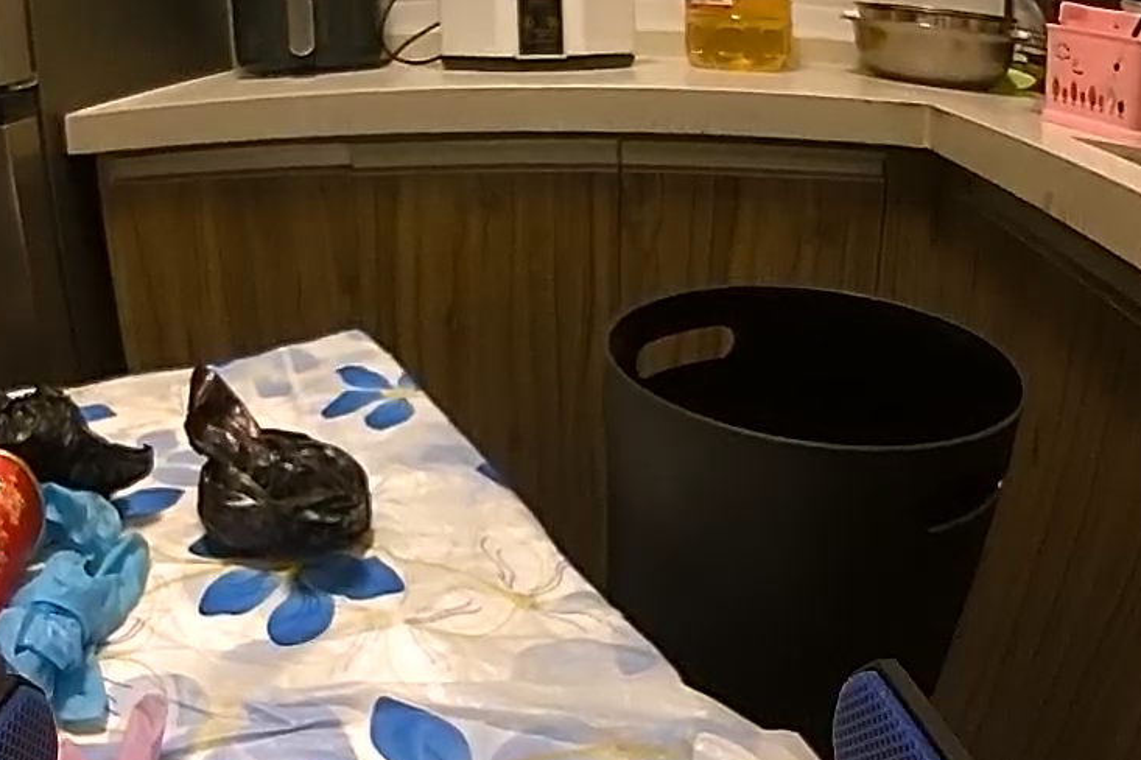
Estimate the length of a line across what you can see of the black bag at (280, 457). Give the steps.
True span ~ 6.6 cm
Edge pixels: (201, 470), (338, 448)
Apparent span = sqrt((338 - 201)**2 + (470 - 448)**2) = 139 px
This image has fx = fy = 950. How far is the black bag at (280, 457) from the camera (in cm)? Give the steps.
Depth = focal length * true span / apparent span = 950 * 6.6 / 139 = 45.1 cm
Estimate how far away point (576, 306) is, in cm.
104.9
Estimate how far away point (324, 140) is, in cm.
101.3
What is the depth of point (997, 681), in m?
0.714
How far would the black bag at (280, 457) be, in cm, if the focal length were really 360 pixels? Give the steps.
Depth = focal length * true span / apparent span = 360 * 6.6 / 139 = 17.1 cm
